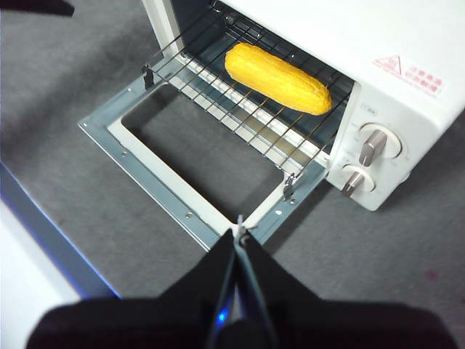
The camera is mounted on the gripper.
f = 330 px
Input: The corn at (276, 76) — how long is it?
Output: About 13.3 cm.
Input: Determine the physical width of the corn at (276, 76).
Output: Around 4.1 cm, I'd say.
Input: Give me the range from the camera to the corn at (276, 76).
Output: It's 35.6 cm away.
